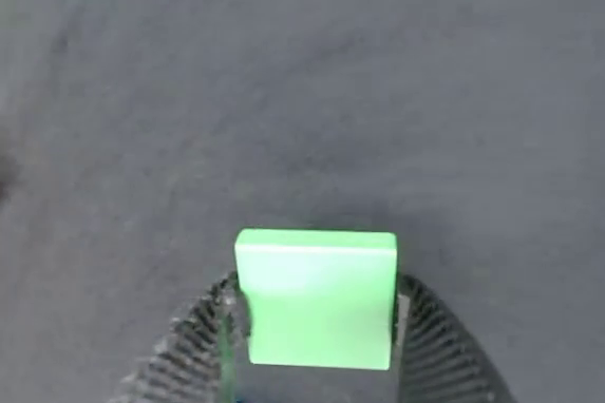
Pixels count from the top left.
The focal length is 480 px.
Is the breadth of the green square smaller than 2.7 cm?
No.
